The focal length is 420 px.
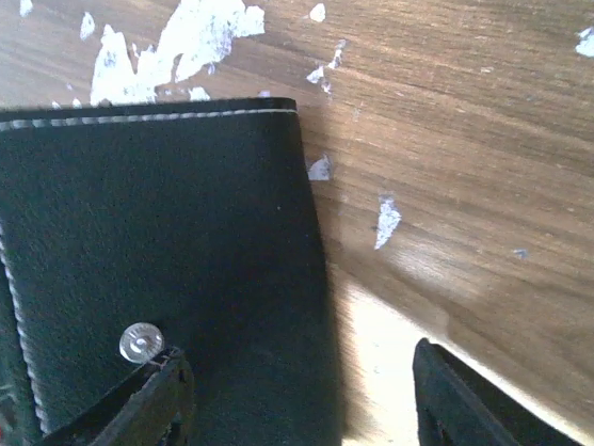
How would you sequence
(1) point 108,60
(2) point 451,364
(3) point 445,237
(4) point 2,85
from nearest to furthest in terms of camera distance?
1. (2) point 451,364
2. (3) point 445,237
3. (1) point 108,60
4. (4) point 2,85

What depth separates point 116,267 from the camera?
0.095 meters

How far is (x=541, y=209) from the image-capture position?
9.0cm

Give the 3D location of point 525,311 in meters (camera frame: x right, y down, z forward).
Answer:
(0.053, 0.020, 0.095)

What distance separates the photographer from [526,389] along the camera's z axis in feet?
0.319

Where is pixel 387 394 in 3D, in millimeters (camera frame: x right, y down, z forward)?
(26, 49, 119)

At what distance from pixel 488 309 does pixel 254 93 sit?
0.090 metres

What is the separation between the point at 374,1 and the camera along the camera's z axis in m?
0.103

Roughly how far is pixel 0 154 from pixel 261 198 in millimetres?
57

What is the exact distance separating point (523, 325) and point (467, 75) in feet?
0.194

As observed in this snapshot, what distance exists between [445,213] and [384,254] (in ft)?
0.065

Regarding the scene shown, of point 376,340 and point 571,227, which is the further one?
point 376,340

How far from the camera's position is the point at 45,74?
19.4cm

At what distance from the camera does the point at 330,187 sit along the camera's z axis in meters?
0.118

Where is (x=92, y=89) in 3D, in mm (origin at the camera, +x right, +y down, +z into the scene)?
(-86, -56, 175)

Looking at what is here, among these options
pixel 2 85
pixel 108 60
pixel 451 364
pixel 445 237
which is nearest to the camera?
pixel 451 364

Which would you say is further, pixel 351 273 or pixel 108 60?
pixel 108 60

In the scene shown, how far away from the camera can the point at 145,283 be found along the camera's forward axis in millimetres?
97

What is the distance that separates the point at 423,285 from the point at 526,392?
0.034 m

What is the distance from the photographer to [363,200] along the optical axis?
4.47 inches

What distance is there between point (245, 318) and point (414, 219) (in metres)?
0.050

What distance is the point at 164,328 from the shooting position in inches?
3.90
